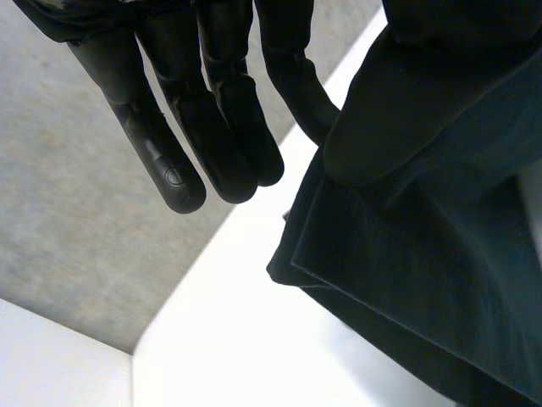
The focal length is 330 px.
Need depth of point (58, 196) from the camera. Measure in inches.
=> 27.6 inches
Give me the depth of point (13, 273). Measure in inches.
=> 29.0 inches
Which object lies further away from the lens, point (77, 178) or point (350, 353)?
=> point (77, 178)
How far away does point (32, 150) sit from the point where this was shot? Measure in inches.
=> 25.9 inches
